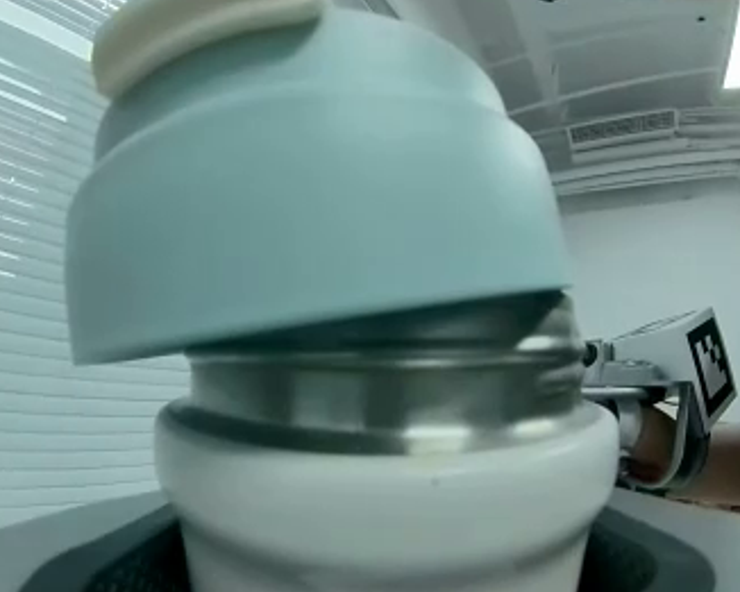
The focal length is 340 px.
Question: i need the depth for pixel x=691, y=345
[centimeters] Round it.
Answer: 16 cm.

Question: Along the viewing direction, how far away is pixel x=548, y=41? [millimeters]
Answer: 2038 mm.

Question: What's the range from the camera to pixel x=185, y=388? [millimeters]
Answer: 452 mm.

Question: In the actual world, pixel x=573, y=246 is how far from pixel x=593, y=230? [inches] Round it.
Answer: 10 in.

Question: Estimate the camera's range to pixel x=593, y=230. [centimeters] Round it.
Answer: 279 cm.

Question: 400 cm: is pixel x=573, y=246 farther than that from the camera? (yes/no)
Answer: No.

